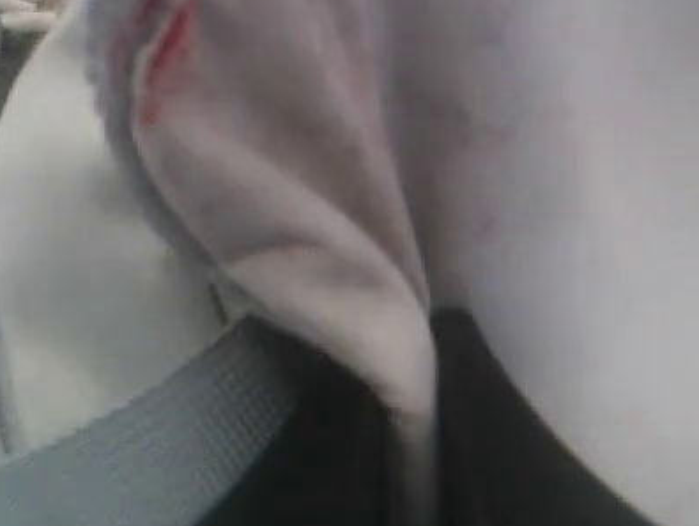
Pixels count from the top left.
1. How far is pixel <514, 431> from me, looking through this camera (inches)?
3.4
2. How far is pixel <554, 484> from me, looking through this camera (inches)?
3.1
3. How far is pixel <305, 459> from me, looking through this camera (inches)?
3.4
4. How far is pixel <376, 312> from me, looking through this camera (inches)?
4.5
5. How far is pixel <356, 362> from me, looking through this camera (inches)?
4.1
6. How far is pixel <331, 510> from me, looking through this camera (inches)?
3.0
